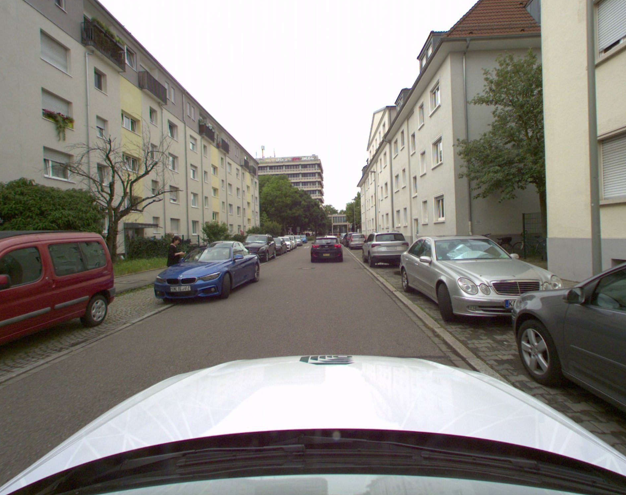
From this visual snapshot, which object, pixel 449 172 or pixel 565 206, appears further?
pixel 449 172

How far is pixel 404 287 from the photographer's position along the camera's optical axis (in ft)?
27.1

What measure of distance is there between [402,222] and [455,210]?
11.1 m

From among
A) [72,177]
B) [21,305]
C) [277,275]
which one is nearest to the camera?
[21,305]

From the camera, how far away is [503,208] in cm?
1518

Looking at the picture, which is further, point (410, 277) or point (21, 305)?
point (410, 277)

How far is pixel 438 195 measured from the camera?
57.6 ft

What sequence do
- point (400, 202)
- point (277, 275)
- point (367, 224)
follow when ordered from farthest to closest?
point (367, 224)
point (400, 202)
point (277, 275)

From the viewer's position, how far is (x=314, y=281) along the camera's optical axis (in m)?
10.6

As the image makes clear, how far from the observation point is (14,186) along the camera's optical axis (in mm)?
12400

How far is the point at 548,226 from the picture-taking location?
28.7 feet

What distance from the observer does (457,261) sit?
564cm

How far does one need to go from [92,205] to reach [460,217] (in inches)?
664

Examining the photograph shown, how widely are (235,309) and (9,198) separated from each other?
1087 cm

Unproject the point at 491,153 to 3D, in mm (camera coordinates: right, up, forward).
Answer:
(6946, 3576, 12096)

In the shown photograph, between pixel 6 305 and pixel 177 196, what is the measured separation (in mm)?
26140

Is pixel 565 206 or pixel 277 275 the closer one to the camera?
pixel 565 206

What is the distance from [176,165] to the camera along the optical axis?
28395 mm

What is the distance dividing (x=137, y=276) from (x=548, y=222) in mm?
13811

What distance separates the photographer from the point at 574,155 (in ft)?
24.8

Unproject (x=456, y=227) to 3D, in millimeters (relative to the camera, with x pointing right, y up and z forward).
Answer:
(6977, 961, 15356)

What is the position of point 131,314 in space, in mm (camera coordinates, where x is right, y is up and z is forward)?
(-3935, -1421, 7216)

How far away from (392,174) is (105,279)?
26970mm
